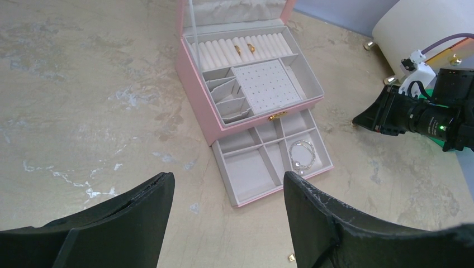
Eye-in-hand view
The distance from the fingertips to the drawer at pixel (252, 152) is 29.9 cm.
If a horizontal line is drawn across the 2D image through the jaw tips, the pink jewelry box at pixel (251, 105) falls above it.
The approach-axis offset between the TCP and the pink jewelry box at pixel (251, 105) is 22.3 cm.
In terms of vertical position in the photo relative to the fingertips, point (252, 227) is further down.
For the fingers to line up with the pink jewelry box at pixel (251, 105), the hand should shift 2.5 cm to the right.
